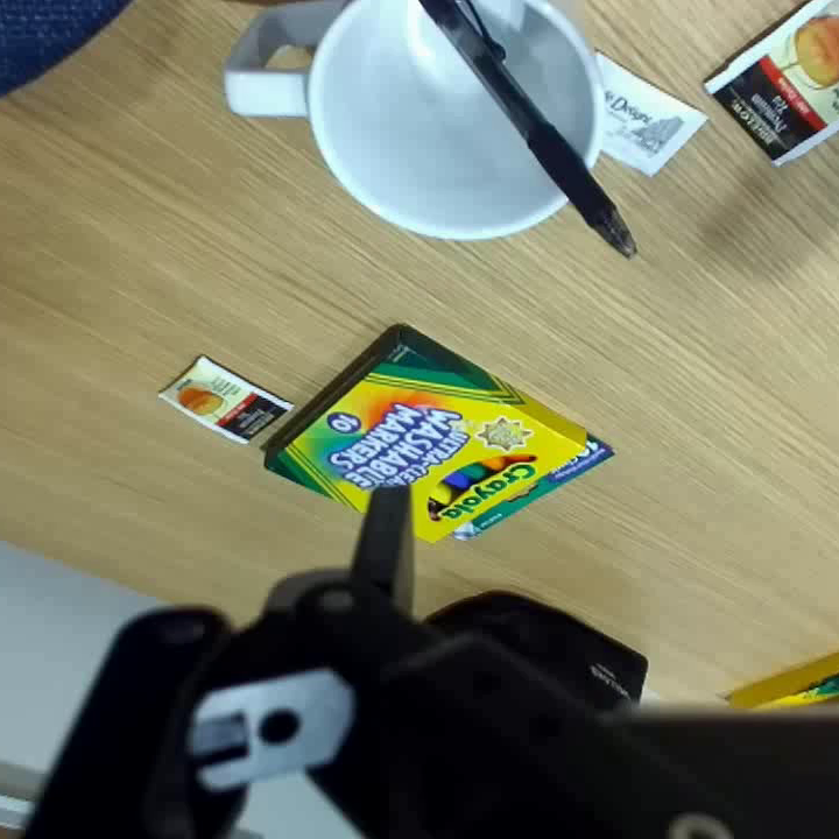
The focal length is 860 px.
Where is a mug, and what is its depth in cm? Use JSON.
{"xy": [415, 129], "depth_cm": 32.4}
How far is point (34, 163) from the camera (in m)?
0.406
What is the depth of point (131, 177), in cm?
40.9
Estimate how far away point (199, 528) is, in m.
0.668
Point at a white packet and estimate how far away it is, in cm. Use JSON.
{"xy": [648, 114], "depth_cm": 36.4}
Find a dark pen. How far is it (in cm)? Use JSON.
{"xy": [530, 129], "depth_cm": 28.7}
